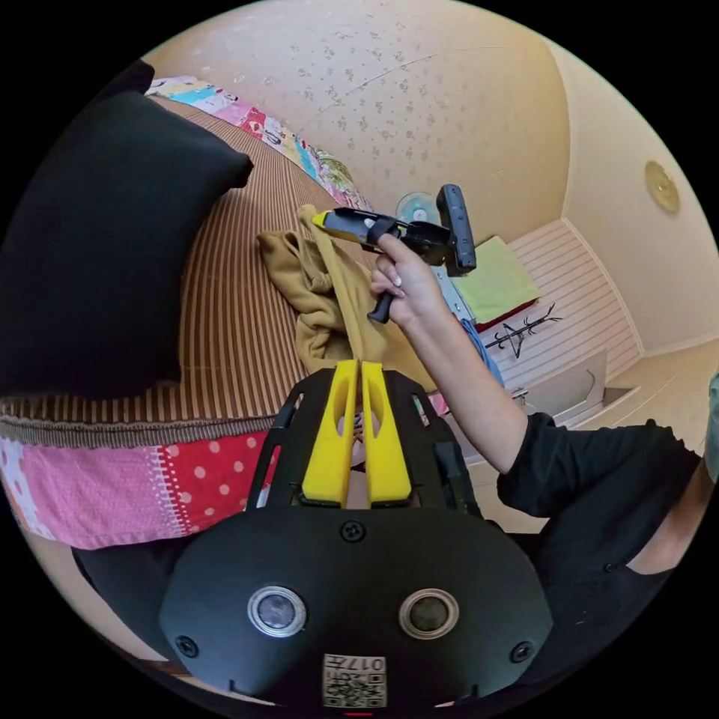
* **camera-to-surface at (186, 460) distance:** 4 inches.
* **Euclidean distance the surface at (490, 345) to the surface at (305, 281):** 108 inches.
* **distance from camera to the surface at (392, 466):** 3 inches.
* **larger camera distance the surface at (237, 323) or the surface at (490, 345):** The surface at (490, 345).
